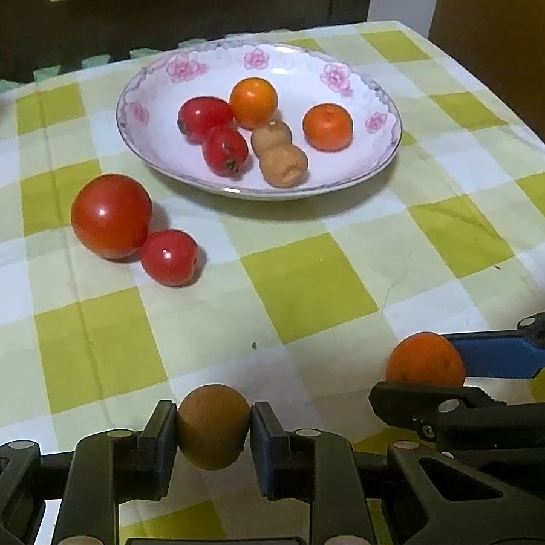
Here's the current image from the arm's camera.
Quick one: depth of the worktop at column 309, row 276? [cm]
Approx. 23.5 centimetres
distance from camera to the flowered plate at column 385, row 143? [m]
Approx. 0.252 metres
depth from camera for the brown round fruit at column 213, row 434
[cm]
Approx. 14.1 centimetres
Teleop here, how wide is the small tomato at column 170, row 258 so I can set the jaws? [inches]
Approx. 1.2 inches
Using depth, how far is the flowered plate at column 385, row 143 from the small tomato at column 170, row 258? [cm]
Approx. 15.2 centimetres
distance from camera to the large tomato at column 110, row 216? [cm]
Approx. 21.2 centimetres
